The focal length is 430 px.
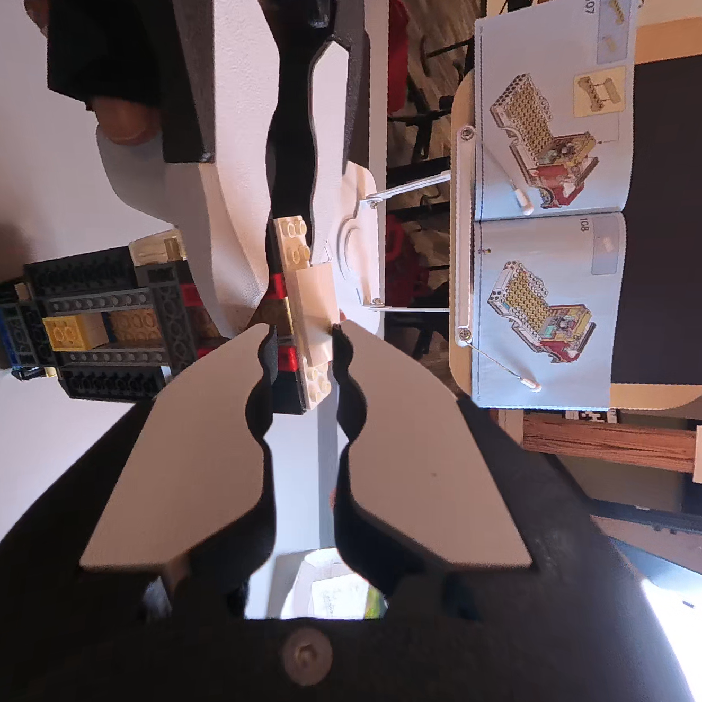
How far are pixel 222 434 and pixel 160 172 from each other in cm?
8.2

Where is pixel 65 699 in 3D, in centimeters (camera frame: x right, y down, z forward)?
(-3.1, 3.8, 4.2)

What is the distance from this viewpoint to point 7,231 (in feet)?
0.68

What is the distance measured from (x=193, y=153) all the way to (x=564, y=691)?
0.374ft

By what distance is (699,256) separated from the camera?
1.363ft

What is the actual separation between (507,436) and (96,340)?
0.17 meters

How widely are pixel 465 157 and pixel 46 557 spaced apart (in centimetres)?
45.0

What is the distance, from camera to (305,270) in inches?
5.29

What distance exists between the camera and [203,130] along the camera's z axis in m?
0.10

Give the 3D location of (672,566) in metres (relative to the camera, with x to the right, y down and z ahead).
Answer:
(0.339, 0.230, 0.496)

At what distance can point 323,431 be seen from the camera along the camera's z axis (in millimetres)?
513

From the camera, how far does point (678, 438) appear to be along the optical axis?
7.623 feet

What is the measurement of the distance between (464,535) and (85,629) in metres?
0.06

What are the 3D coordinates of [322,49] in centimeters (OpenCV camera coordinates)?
(-1.0, -9.2, 13.1)

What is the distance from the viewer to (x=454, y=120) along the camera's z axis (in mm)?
438

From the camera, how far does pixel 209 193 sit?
0.337ft

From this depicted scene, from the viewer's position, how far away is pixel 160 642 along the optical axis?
0.157ft

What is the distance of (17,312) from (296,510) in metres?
0.35
